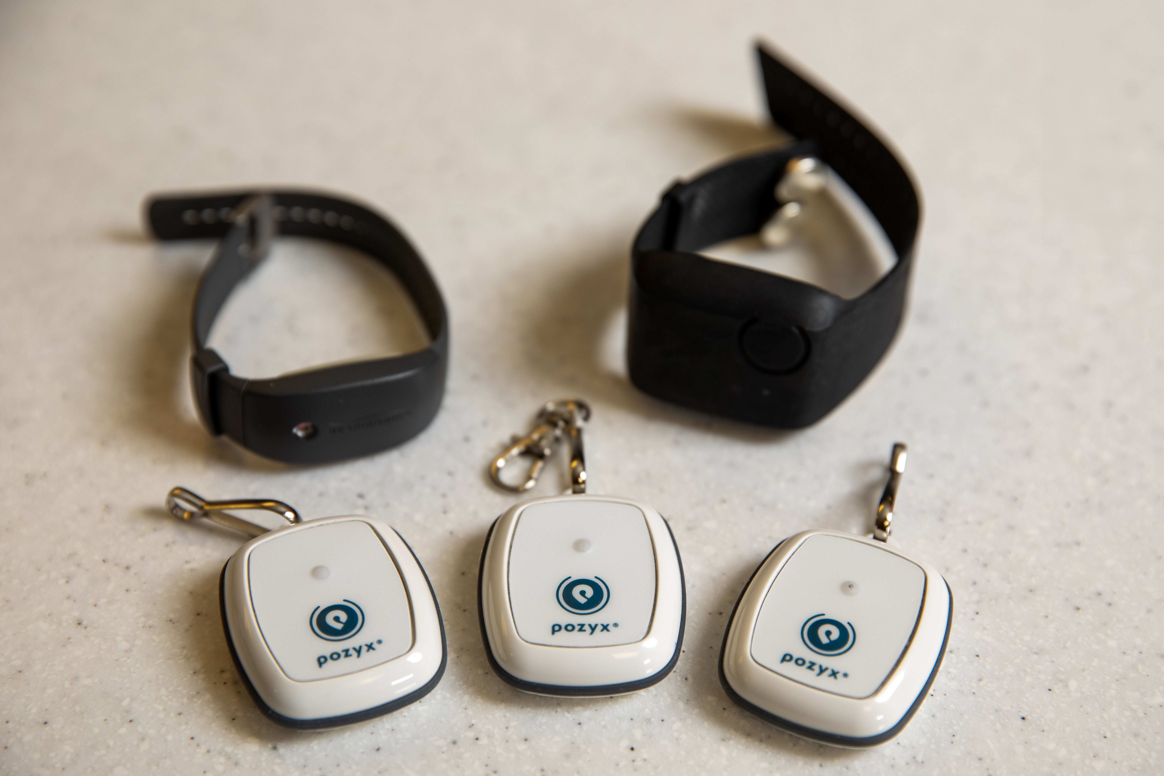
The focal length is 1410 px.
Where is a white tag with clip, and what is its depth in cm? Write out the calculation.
Location: (838, 634)
Opposite edges: (771, 720), (903, 446)
Span in the image = √((903 − 771)² + (720 − 446)²) = 304 px
Actual span ≈ 6.0 cm
Depth = focal length × actual span ÷ span in the image = 1410 × 6.0 ÷ 304 = 27.8 cm
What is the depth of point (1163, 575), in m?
0.311
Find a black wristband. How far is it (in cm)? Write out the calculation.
Location: (760, 310)
Opposite edges: (704, 411), (844, 111)
Span in the image = √((844 − 704)² + (411 − 111)²) = 331 px
Actual span ≈ 7.7 cm
Depth = focal length × actual span ÷ span in the image = 1410 × 7.7 ÷ 331 = 32.8 cm
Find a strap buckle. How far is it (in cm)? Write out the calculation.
Location: (256, 227)
Opposite edges: (254, 268), (257, 194)
Span in the image = √((257 − 254)² + (268 − 194)²) = 74 px
Actual span ≈ 1.9 cm
Depth = focal length × actual span ÷ span in the image = 1410 × 1.9 ÷ 74 = 36.2 cm
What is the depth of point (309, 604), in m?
0.283
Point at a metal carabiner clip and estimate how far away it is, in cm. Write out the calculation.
Location: (218, 511)
Opposite edges: (165, 503), (301, 519)
Span in the image = √((301 − 165)² + (519 − 503)²) = 137 px
Actual span ≈ 3.0 cm
Depth = focal length × actual span ÷ span in the image = 1410 × 3.0 ÷ 137 = 30.9 cm
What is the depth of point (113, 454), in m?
0.327
